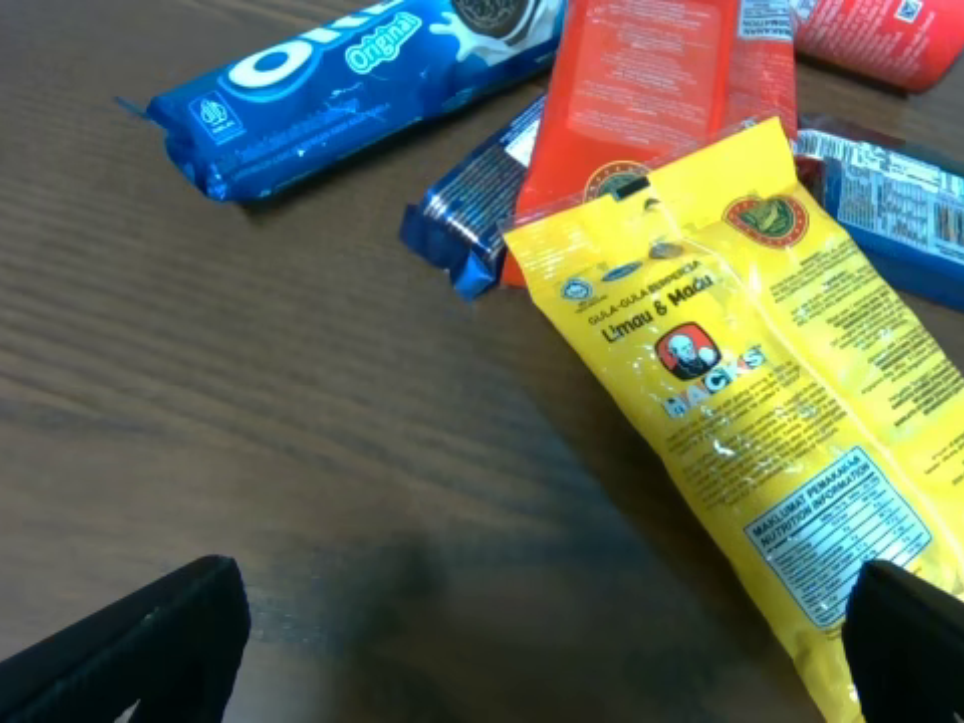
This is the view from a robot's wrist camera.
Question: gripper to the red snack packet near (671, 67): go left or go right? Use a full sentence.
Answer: The red snack packet near (671, 67) lies to the gripper's right.

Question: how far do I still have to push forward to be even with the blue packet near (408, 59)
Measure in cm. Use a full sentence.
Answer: Moving straight along its axis, the tool tip reaches the level of the blue packet near (408, 59) after 17.8cm.

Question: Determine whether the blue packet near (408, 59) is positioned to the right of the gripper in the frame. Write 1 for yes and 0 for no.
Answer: 0

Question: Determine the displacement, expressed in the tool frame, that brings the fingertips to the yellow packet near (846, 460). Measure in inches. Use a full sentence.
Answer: The gripper should go 3.3in to the right, 1.2in down and 3.0in forward.

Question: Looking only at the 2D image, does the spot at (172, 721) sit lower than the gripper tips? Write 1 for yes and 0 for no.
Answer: 1.

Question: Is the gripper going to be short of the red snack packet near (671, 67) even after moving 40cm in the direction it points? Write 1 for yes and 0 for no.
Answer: 0

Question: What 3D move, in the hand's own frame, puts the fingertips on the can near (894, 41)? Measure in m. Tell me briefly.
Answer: Move the gripper 0.151m to the right, 0.074m up and 0.238m forward.

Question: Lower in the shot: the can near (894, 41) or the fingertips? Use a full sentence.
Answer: The fingertips are lower in the shot.

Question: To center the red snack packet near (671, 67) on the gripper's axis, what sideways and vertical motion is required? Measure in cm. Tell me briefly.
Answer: Move the gripper 4.7cm to the right and 6.5cm up.

